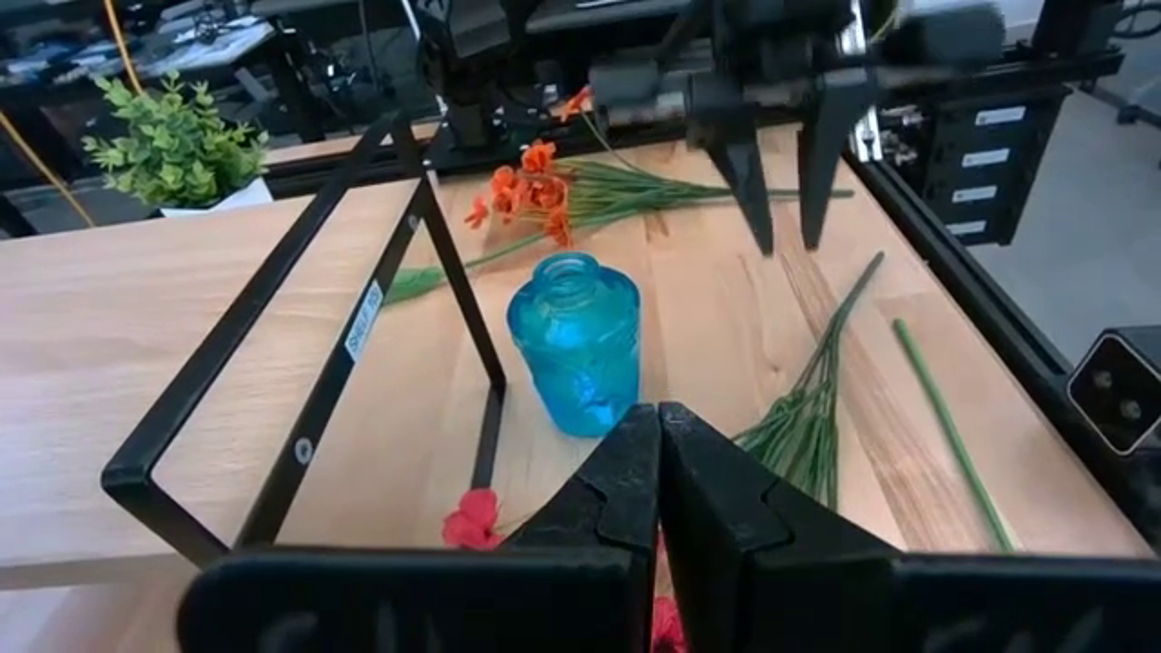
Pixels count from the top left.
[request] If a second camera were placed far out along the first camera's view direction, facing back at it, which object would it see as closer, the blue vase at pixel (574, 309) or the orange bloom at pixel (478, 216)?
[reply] the orange bloom
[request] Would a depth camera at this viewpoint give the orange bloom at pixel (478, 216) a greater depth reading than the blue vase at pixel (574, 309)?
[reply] yes
